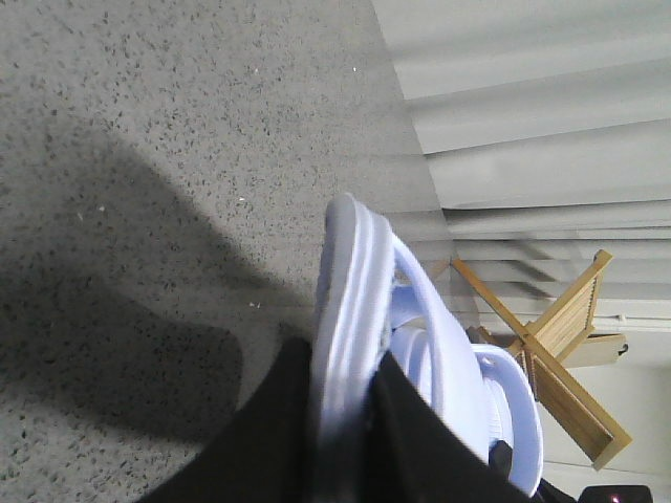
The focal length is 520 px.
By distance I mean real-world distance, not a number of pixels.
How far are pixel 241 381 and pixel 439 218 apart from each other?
2.153ft

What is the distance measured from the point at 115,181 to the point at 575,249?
1027 millimetres

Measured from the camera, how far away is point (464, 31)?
576 millimetres

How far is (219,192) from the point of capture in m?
0.274

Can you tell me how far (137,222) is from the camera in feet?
0.716

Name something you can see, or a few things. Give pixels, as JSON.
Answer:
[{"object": "wooden stand", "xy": [556, 335]}]

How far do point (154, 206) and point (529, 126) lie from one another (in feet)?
1.928

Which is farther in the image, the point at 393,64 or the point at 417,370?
the point at 393,64

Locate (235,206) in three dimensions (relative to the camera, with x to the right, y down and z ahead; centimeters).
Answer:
(-5.6, -1.3, 28.9)

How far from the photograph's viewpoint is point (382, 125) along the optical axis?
1.857ft

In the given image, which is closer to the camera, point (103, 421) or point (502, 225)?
point (103, 421)

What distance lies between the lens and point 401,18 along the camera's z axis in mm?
576

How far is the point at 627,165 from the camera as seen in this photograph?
0.764m

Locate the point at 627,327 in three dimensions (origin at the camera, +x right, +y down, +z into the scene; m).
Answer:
(0.758, 0.252, 1.358)

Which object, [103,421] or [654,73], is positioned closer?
[103,421]

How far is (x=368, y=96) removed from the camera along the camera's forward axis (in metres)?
0.523

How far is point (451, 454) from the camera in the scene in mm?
73

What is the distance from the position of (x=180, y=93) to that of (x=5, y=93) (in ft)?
0.291
